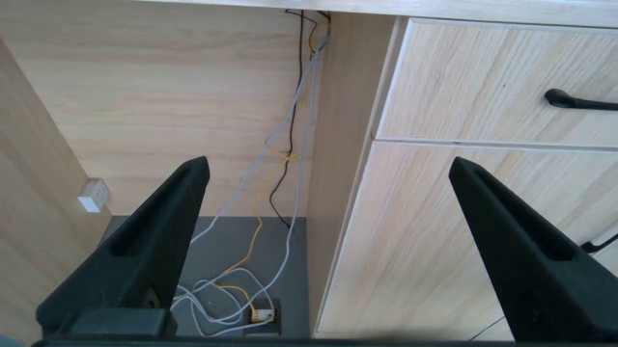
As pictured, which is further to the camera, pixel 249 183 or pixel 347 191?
pixel 249 183

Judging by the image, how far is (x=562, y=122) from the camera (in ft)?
1.077

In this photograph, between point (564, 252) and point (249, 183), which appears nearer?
point (564, 252)

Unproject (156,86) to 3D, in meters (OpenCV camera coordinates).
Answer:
(-0.385, -0.254, 0.822)

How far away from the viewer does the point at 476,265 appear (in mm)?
553

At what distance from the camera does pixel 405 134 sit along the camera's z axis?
335 mm

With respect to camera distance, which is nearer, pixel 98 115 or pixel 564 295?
pixel 564 295

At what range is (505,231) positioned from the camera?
0.098 metres

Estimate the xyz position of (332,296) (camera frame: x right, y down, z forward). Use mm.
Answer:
(45, 214, 637)

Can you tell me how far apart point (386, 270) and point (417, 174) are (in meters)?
0.236

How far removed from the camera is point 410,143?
13.49 inches

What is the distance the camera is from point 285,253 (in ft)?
3.678

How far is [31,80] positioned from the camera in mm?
809

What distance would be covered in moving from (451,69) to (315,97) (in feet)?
1.865

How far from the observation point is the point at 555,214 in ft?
1.462

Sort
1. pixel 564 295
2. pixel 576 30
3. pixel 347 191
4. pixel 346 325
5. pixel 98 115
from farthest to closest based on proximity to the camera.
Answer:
1. pixel 98 115
2. pixel 346 325
3. pixel 347 191
4. pixel 576 30
5. pixel 564 295

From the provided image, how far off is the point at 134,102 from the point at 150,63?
0.436 feet

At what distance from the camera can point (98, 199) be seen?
102.8 centimetres

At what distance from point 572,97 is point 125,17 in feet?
2.655

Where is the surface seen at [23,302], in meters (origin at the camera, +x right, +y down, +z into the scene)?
(-0.707, 0.283, 0.821)

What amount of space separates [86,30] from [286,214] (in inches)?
30.65

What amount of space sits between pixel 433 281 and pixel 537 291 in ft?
1.816

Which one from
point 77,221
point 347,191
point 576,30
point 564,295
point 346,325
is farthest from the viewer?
point 77,221
